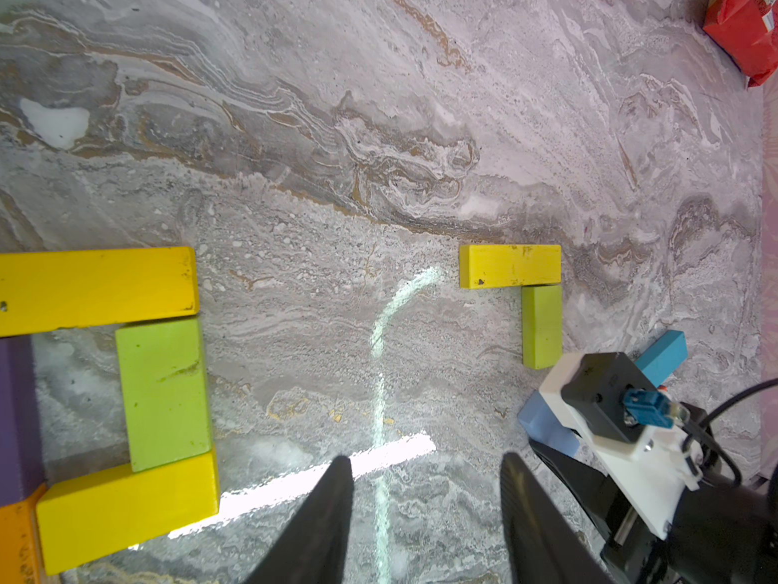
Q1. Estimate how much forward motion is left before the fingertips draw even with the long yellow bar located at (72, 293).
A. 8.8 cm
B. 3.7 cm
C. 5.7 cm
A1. C

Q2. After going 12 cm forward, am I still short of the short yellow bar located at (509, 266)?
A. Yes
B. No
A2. A

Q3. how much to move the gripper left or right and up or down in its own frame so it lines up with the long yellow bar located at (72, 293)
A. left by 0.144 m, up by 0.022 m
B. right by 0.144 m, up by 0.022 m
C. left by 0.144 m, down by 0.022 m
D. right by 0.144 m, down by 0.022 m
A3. A

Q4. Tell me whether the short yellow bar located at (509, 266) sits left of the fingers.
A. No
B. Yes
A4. A

